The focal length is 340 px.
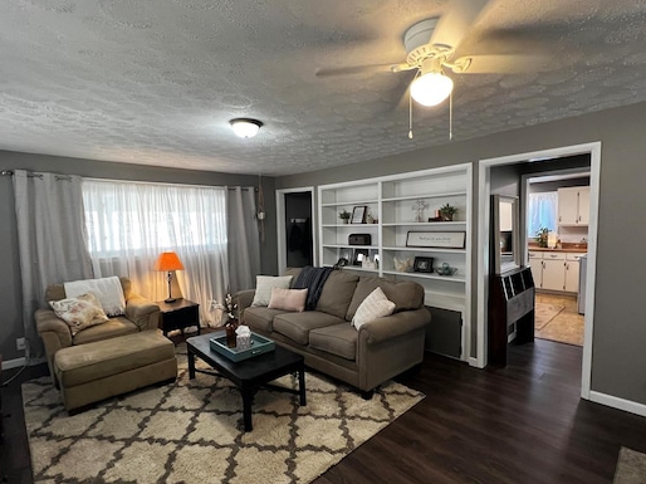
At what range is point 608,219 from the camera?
104 inches

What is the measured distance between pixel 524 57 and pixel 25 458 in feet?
12.9

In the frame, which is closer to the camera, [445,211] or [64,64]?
[64,64]

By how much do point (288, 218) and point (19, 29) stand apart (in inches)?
195

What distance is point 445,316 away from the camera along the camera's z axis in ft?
12.2

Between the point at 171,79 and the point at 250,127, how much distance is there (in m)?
0.78

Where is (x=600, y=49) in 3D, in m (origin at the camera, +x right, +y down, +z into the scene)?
(1.43, -0.98, 1.72)

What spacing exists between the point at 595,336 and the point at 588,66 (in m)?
2.12

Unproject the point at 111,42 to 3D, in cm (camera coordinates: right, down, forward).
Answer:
(-98, -93, 166)

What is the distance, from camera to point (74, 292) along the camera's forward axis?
3.82 meters

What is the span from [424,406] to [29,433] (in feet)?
9.95

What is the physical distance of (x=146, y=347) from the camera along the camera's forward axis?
3103 millimetres

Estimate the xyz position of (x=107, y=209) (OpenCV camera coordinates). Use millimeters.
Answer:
(-2699, -403, 4389)

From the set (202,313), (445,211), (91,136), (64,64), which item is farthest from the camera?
(202,313)

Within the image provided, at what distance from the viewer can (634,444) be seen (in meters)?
2.18

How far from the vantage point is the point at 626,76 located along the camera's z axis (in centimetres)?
203

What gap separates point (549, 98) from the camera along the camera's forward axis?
94.1 inches

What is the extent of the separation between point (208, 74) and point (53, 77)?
2.88 feet

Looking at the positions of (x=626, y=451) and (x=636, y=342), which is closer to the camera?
(x=626, y=451)

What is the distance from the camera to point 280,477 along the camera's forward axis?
2.01m

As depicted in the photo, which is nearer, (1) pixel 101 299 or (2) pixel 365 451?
(2) pixel 365 451

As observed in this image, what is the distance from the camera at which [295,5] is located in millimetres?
1390

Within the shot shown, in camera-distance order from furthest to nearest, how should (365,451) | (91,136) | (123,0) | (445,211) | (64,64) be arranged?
(445,211) > (91,136) > (365,451) > (64,64) > (123,0)
